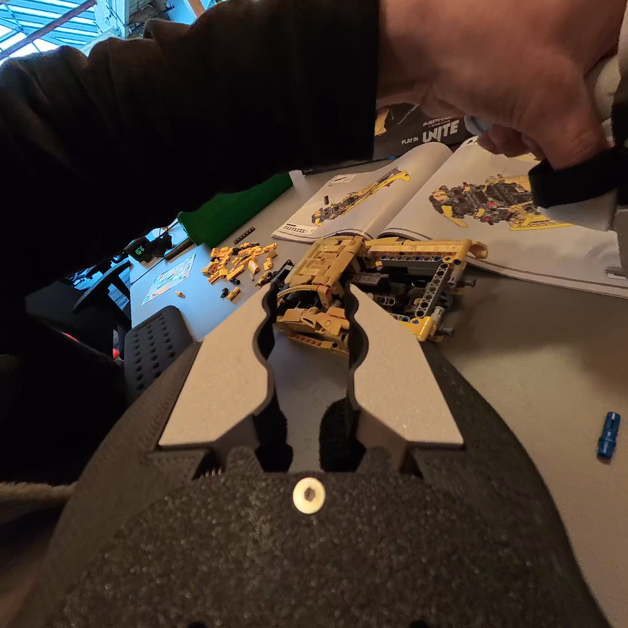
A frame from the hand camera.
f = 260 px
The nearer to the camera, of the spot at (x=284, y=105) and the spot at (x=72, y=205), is the spot at (x=284, y=105).
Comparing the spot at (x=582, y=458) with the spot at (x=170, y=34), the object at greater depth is the spot at (x=170, y=34).
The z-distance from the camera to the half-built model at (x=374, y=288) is 232 mm.
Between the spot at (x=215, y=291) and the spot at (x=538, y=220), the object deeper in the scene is the spot at (x=215, y=291).
